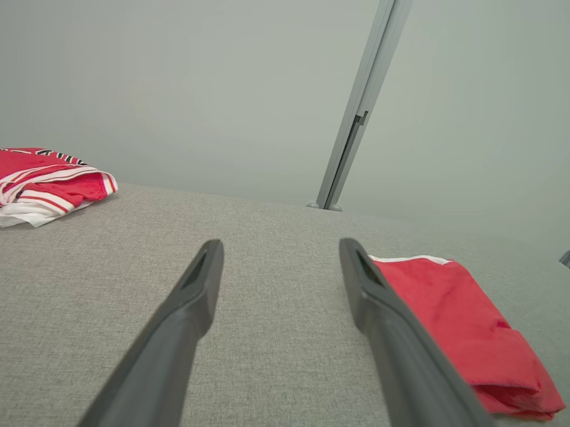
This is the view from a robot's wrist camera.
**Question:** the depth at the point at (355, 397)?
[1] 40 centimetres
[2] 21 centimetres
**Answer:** 2

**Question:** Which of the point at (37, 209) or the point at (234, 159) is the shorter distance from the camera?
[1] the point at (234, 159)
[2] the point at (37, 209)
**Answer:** 2

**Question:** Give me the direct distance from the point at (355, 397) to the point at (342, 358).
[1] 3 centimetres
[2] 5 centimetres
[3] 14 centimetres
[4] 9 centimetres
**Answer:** 1

